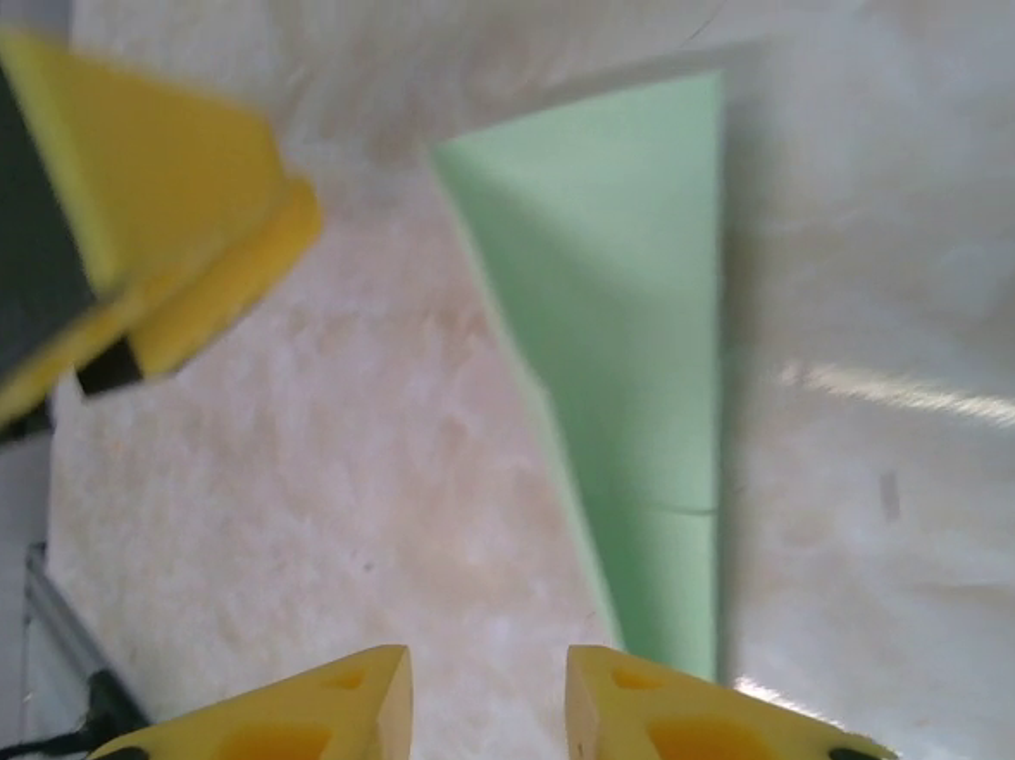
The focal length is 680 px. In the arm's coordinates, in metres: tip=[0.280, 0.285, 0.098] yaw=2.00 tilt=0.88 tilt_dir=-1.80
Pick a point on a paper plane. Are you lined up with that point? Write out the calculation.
Paper plane: at (641, 345)
Going straight down, the gripper lands at: (751, 581)
Offset right in the picture: about -0.027 m
Offset up in the picture: about 0.059 m
Picture right, in the arm's axes = (cos(yaw), sin(yaw)) = (cos(2.00), sin(2.00)) = (-0.416, 0.909)
Picture up, in the arm's axes = (-sin(yaw), cos(yaw)) = (-0.909, -0.416)
Move = offset right * picture right + offset up * picture up = -0.027 * (-0.416, 0.909) + 0.059 * (-0.909, -0.416) = (-0.042, -0.049) m
New position = tip + move = (0.280, 0.285) + (-0.042, -0.049) = (0.238, 0.236) m
Distance to move = sqrt((-0.042)^2 + (-0.049)^2) = 0.065 m
Lined up (within 0.02 m)? 0.065 >= 0.02, so no
